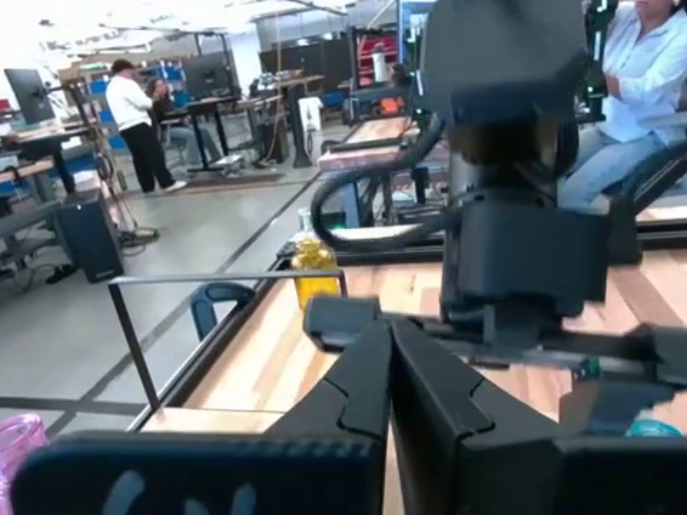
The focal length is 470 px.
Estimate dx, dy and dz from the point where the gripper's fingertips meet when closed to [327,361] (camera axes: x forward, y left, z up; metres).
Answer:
(0.442, 0.031, -0.103)

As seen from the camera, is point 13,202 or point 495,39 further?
point 13,202

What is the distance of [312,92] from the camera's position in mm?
5210

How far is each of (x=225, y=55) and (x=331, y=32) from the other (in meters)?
1.184

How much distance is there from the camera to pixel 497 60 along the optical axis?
0.551 feet

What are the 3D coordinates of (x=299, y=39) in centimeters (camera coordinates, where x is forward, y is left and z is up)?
(501.8, 47.1, 235.5)

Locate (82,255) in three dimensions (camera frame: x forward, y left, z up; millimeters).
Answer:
(3427, 1924, 15)

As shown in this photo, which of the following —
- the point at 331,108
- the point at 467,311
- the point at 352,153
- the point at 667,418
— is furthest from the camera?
the point at 331,108

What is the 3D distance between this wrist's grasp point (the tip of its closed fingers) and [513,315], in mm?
98

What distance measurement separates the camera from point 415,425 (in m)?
0.079

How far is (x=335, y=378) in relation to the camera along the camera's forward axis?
73 mm

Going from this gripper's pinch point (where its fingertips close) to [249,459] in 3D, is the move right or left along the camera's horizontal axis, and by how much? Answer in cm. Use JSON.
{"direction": "left", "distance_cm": 1.9}

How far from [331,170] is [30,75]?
3.422m

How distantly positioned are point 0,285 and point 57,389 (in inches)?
78.17

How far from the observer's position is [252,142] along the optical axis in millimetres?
5661

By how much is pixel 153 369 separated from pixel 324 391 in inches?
92.39

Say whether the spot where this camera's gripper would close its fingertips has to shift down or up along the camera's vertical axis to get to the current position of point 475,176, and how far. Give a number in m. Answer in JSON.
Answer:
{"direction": "up", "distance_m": 0.056}

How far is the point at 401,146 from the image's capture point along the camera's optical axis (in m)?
1.745

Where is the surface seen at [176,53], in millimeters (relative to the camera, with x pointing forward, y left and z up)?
(5112, 1831, 2239)

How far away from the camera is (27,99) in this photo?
383.7cm

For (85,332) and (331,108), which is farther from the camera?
(331,108)

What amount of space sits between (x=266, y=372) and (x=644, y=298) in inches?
18.51

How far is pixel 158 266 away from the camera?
342.0 cm

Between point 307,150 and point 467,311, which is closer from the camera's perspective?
point 467,311

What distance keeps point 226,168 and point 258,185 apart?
69.5 cm

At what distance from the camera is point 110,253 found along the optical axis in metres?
3.467

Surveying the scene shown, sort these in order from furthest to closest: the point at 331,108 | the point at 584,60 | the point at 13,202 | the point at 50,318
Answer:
the point at 331,108 → the point at 13,202 → the point at 50,318 → the point at 584,60
